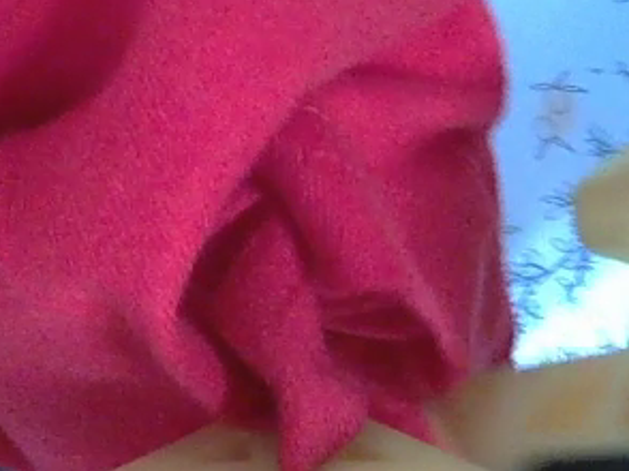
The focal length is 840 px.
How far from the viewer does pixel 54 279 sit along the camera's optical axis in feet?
0.26

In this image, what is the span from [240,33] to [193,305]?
0.03 m

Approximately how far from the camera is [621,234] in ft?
0.55

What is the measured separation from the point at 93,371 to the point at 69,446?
0.02 meters

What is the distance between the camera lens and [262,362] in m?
0.08

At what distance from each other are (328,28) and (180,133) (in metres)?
0.02

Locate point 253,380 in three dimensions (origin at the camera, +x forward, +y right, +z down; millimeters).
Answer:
(86, -6, 14)

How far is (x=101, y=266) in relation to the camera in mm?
77

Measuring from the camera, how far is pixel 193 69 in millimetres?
81

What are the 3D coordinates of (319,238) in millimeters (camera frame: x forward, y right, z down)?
(86, 0, 0)

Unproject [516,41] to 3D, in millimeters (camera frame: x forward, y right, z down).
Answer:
(201, 49, -47)

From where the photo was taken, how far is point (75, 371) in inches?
3.47

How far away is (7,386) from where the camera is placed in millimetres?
92

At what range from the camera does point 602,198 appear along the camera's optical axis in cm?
16.5

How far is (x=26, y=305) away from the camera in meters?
0.08

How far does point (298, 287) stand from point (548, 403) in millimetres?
34

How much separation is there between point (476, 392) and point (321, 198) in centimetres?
3.8

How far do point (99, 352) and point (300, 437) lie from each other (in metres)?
0.02
